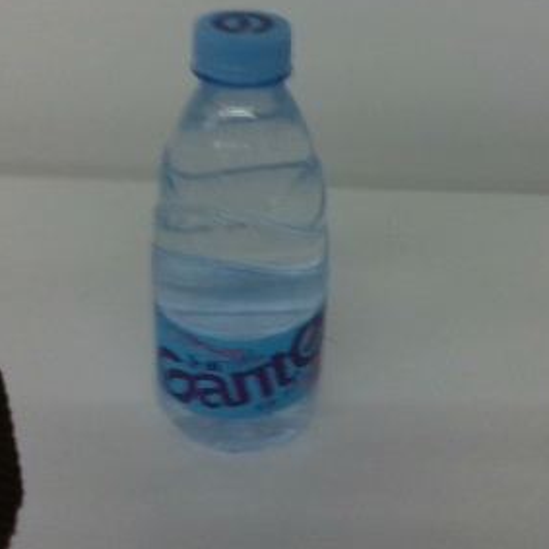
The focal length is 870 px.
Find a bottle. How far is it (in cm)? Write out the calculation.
Pixel: (208, 326)
Edges: (156, 231), (326, 231)
Size in pixels = 326 − 156 = 170 px
True size ≈ 5.8 cm
Depth = focal length × true size ÷ size in pixels = 870 × 5.8 ÷ 170 = 29.7 cm
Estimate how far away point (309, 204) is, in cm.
29.1
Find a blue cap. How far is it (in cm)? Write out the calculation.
Pixel: (241, 37)
Edges: (193, 48), (290, 48)
Size in pixels = 290 − 193 = 97 px
True size ≈ 2.8 cm
Depth = focal length × true size ÷ size in pixels = 870 × 2.8 ÷ 97 = 25.1 cm
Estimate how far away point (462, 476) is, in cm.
33.2
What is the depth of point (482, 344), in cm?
40.2
